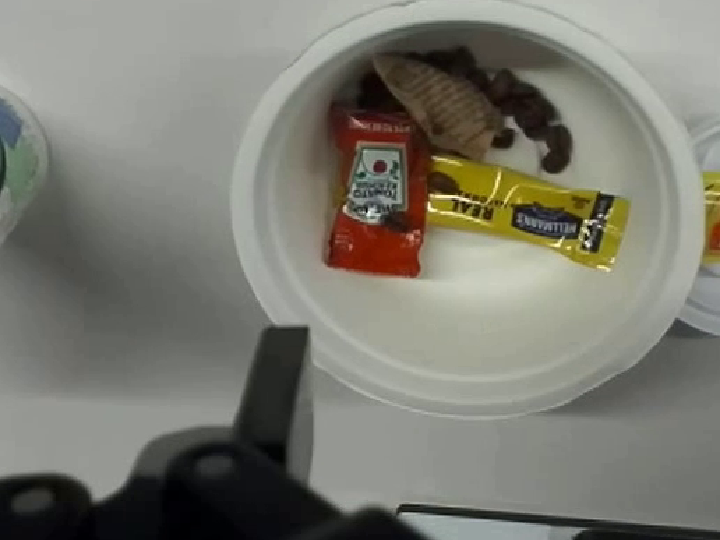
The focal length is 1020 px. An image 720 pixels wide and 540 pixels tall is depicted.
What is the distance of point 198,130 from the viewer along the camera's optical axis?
384 millimetres

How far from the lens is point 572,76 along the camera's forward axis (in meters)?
0.34

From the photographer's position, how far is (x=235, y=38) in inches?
14.28

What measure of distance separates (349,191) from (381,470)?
5.93 inches

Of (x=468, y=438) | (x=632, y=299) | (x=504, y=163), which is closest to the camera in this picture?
(x=632, y=299)

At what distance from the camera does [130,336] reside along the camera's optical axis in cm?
44.1

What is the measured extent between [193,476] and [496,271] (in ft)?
0.88

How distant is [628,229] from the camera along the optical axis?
34.0 cm

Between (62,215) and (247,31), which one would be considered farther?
(62,215)

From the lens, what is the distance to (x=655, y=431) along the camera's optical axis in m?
0.42

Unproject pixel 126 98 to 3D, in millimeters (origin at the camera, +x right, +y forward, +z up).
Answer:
(-87, 383, 64)

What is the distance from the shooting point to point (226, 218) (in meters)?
0.40

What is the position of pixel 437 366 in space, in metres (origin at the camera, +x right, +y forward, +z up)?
(0.028, 0.364, -0.034)

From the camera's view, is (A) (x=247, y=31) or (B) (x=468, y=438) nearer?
(A) (x=247, y=31)

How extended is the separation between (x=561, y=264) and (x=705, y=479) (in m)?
0.13

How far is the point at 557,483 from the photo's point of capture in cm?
43.9

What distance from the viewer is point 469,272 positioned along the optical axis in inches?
14.85

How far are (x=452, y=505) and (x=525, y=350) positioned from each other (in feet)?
0.41

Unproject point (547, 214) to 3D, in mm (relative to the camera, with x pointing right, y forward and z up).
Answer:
(65, 349, 19)

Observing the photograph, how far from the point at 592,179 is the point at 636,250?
3.3 centimetres

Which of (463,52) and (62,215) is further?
(62,215)

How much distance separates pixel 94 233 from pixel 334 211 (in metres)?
0.11

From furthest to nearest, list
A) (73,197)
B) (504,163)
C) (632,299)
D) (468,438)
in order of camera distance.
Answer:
(468,438), (73,197), (504,163), (632,299)
